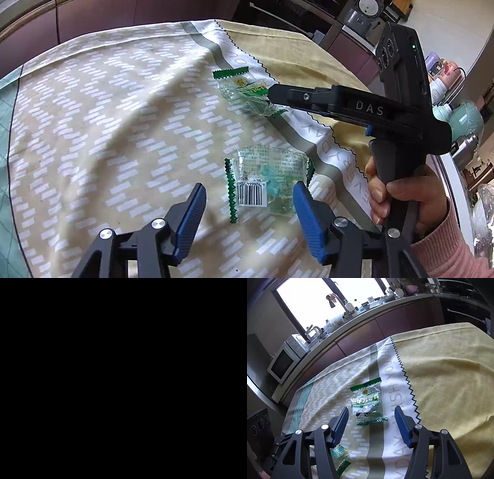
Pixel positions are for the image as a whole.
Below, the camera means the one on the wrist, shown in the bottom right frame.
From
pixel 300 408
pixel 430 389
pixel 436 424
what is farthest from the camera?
pixel 300 408

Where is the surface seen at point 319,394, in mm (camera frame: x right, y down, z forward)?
(-168, 30, 273)

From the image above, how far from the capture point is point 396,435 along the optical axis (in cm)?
11.0

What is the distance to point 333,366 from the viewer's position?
0.33 metres

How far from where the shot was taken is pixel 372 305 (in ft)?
2.98

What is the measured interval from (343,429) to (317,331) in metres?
1.11

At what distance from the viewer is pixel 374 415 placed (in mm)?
132

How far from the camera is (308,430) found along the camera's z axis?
0.634ft

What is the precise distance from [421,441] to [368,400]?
10.7 cm

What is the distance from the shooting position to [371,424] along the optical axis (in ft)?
0.45

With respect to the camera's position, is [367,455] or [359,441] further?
[359,441]

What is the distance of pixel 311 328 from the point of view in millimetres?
766

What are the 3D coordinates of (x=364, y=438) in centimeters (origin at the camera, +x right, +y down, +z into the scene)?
(-1.0, 8.0, 12.7)

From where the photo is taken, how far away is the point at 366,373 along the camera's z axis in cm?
21.0

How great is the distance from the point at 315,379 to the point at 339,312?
3.067ft

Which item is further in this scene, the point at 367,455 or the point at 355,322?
the point at 355,322

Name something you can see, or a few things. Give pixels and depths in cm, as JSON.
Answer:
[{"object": "cartoon cow", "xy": [365, 410], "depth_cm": 13.5}]

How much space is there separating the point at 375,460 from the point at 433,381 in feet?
0.47
